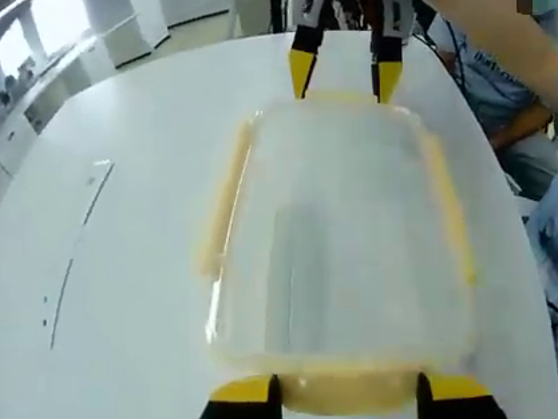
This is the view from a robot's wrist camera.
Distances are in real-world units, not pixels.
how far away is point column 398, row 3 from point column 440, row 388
around 254 mm
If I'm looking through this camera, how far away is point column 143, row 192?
around 333 mm
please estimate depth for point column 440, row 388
around 71 mm
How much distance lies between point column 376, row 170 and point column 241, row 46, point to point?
around 522 mm
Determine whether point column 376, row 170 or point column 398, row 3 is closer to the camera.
point column 398, row 3
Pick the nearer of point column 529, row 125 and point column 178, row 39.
point column 529, row 125
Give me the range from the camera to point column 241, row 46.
around 581 mm
